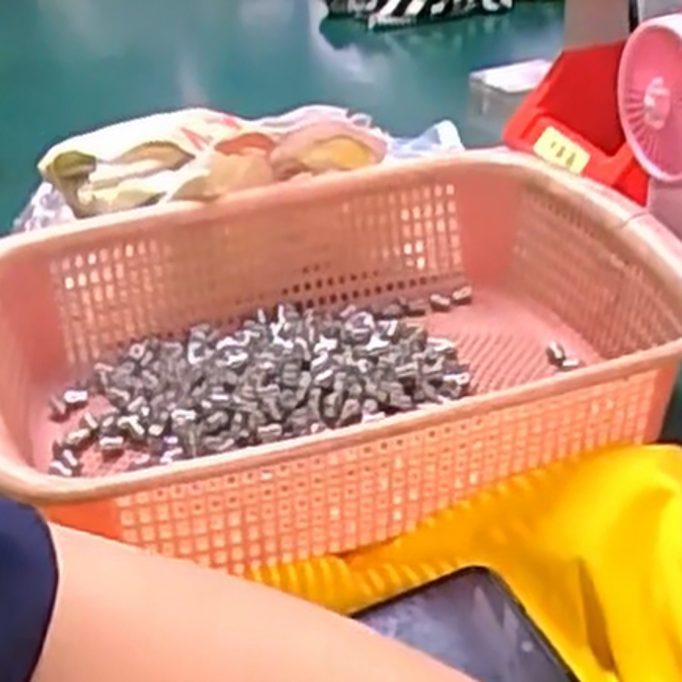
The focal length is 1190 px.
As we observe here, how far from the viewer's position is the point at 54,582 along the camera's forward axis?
0.800 feet

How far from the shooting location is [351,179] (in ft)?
1.926

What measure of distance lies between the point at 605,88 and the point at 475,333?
0.757 feet

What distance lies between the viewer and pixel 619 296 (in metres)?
0.525

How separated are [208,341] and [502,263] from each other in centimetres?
15.3

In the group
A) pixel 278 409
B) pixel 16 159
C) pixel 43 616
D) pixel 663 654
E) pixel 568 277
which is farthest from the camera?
pixel 16 159

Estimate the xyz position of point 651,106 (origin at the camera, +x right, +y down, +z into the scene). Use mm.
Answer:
(142, -108, 548)

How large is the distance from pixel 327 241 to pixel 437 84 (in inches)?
25.46

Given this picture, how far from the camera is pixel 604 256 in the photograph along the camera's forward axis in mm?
530

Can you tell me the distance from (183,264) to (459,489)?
0.680ft

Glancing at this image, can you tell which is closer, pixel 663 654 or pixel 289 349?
pixel 663 654

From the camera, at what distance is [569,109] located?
2.442 ft

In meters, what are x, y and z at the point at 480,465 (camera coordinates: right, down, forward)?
(0.051, 0.045, 0.433)

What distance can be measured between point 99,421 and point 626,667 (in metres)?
0.248

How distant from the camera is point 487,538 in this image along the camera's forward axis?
42.5 centimetres

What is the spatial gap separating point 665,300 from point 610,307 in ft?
0.132

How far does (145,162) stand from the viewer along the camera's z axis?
65.4cm

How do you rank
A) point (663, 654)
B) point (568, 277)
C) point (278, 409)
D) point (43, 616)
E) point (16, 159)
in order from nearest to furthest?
point (43, 616), point (663, 654), point (278, 409), point (568, 277), point (16, 159)

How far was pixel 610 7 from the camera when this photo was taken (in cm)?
76.8

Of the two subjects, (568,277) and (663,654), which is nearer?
(663,654)

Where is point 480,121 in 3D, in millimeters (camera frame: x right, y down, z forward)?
(93, -147, 801)

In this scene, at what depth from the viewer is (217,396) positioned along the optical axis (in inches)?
19.71

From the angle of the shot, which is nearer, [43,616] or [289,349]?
[43,616]
